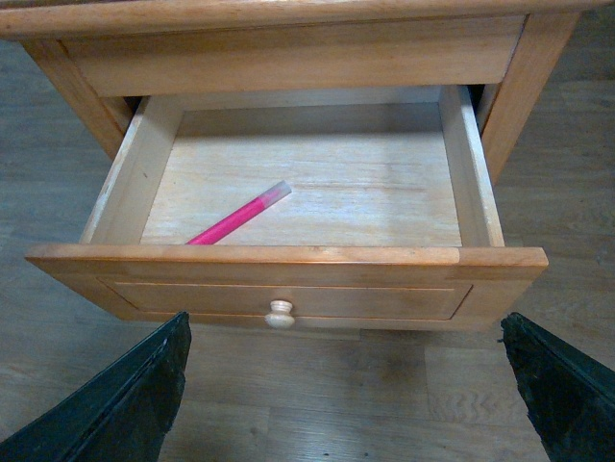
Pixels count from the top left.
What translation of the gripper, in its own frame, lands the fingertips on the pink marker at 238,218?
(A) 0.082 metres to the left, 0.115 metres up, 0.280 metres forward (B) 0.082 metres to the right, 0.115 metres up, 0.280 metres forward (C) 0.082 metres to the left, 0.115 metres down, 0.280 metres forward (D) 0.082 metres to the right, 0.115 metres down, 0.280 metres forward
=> C
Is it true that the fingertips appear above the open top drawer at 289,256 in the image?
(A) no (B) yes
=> A
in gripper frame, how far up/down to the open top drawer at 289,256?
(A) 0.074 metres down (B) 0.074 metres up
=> A
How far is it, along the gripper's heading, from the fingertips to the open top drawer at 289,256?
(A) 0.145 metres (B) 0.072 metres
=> A
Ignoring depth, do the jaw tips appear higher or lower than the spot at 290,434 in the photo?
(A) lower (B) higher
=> B
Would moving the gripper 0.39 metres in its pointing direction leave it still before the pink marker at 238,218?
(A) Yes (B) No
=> B
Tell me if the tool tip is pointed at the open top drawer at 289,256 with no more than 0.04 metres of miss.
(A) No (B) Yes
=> A
